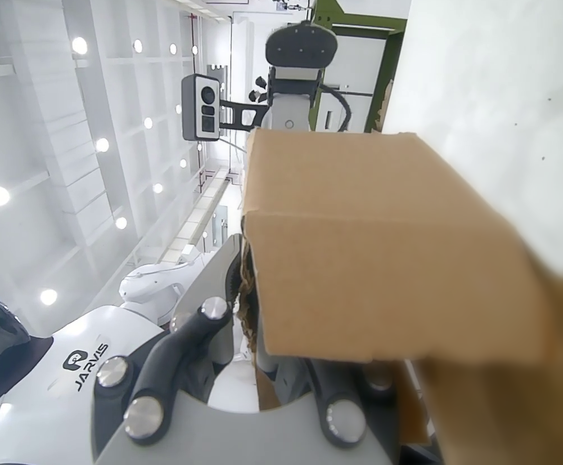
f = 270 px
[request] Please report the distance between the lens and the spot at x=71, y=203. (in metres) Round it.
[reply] Approx. 3.7 m.
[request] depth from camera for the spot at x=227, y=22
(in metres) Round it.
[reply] Approx. 5.7 m.
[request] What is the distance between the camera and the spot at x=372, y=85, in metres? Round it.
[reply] Approx. 1.2 m.
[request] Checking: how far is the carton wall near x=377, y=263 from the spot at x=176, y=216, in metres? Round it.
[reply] Approx. 6.6 m.
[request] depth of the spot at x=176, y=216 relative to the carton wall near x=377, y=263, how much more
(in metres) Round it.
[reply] Approx. 6.1 m.
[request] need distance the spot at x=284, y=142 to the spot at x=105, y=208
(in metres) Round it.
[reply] Approx. 5.3 m.
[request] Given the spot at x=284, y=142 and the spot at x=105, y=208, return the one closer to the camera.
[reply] The spot at x=284, y=142.
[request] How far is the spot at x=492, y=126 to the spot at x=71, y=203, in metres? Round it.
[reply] Approx. 4.9 m.
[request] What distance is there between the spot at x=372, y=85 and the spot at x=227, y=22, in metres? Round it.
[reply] Approx. 6.3 m.
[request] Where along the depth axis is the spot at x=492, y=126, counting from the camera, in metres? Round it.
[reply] Approx. 0.3 m.
